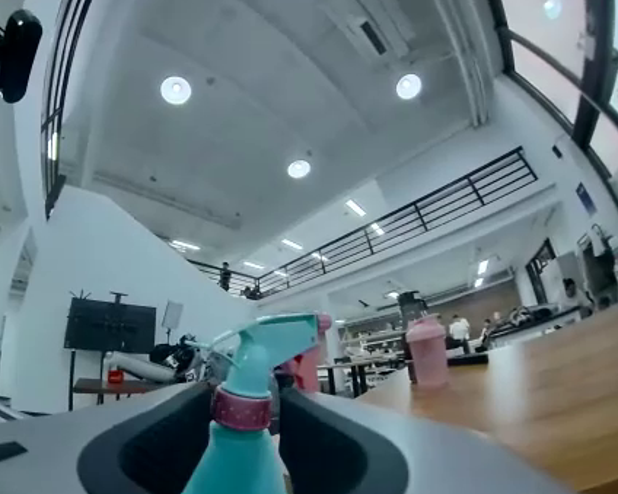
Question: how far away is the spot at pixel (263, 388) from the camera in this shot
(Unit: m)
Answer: 0.08m

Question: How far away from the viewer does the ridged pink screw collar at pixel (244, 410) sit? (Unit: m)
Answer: 0.08m

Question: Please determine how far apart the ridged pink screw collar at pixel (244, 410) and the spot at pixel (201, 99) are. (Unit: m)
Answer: 4.51m

